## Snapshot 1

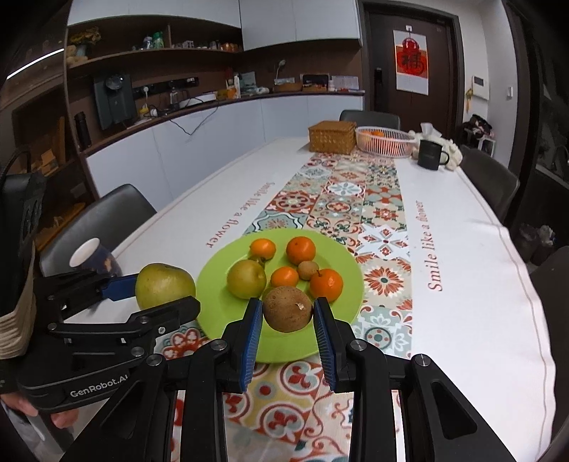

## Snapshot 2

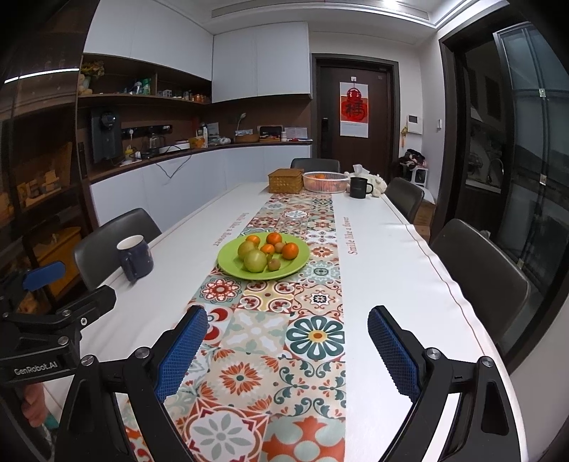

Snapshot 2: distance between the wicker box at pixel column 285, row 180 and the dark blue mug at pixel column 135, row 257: 0.803 metres
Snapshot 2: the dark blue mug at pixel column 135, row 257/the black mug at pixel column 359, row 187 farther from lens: the black mug
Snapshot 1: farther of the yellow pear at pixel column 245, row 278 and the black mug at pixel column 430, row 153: the black mug
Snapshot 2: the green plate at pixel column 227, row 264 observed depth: 0.479 metres
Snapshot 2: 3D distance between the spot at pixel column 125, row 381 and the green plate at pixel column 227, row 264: 0.435 metres
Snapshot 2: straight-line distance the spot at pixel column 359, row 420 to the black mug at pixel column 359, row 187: 0.972 metres
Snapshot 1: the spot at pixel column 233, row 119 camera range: 1.381 metres
